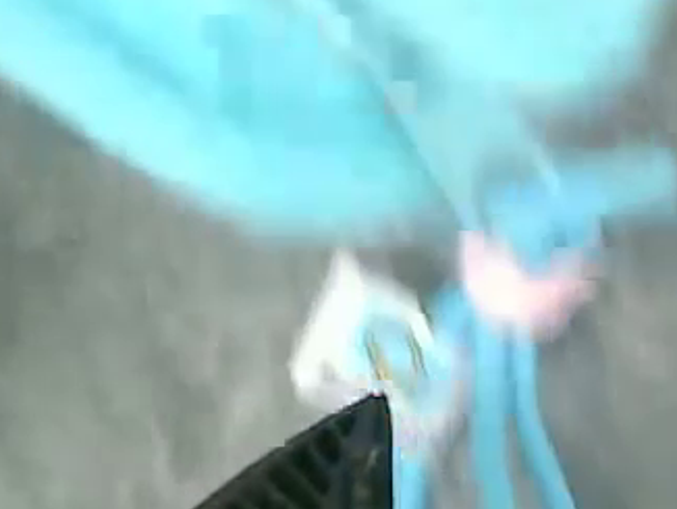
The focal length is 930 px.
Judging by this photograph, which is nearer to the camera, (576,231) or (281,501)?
(281,501)

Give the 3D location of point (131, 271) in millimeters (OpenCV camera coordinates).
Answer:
(-37, 3, 178)

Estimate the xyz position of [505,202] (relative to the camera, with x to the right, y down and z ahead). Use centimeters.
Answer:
(3.1, -1.0, 17.4)

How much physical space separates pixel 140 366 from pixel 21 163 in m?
0.042

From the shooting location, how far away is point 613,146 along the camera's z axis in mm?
177

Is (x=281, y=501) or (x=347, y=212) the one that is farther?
(x=347, y=212)

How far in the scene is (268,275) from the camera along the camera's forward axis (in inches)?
7.00

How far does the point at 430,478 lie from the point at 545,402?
0.087 ft

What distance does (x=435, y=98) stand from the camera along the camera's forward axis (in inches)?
6.80

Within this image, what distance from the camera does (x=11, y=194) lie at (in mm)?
178

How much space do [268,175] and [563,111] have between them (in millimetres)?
58

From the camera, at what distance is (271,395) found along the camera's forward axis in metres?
0.178

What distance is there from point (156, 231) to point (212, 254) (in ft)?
0.035

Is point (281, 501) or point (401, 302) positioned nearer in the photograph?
point (281, 501)

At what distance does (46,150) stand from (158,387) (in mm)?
47

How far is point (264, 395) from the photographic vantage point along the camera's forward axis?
0.584 ft

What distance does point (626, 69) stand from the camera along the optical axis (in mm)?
177

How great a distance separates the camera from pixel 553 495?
0.177m

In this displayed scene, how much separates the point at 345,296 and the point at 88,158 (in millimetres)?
52

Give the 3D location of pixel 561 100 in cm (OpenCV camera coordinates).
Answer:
(4.3, -3.0, 17.7)

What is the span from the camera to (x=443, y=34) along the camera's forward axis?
17.4cm
